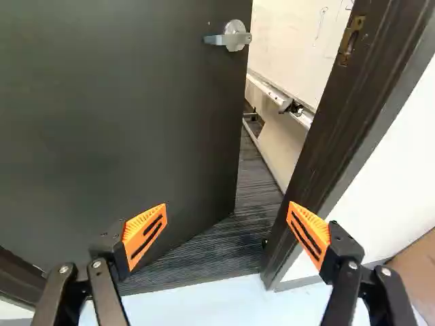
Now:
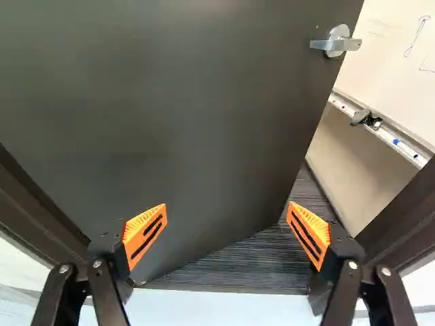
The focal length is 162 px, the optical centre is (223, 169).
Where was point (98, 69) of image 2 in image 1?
out of view
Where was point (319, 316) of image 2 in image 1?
[270, 291]
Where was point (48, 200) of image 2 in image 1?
out of view
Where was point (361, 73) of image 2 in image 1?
[285, 65]
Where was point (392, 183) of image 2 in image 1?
hidden
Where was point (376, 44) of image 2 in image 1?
[294, 37]
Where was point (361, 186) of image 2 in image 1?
hidden
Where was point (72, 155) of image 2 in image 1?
out of view
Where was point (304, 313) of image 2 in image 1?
[257, 290]
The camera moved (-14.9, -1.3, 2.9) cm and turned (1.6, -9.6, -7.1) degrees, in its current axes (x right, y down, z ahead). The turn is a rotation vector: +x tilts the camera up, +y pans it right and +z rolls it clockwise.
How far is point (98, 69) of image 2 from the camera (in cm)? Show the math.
In image 1: out of view, so can't triangulate
Estimated depth ≈ 29.1 cm
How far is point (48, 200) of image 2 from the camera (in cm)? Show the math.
In image 1: out of view, so can't triangulate
Estimated depth ≈ 39.1 cm
